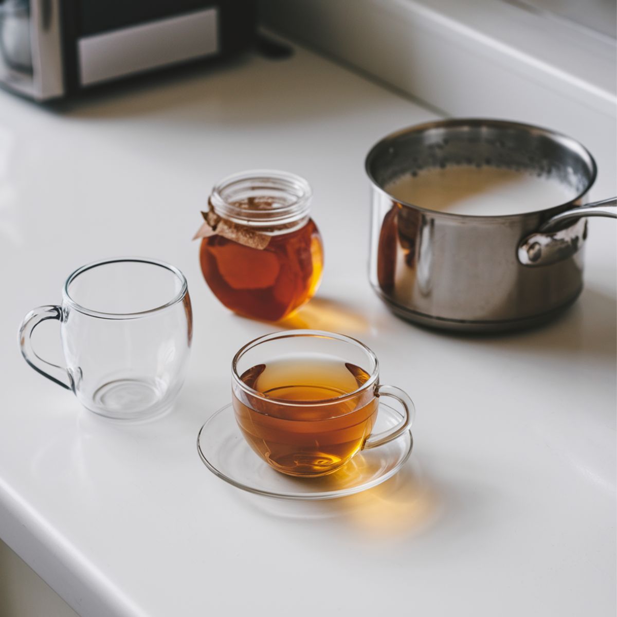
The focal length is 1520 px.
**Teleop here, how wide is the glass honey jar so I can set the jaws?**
8.5 cm

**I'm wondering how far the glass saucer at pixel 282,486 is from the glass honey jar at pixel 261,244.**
19.3 cm

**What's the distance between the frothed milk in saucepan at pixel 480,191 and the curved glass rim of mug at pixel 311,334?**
25.4 cm

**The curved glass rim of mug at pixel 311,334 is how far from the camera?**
96.6 cm

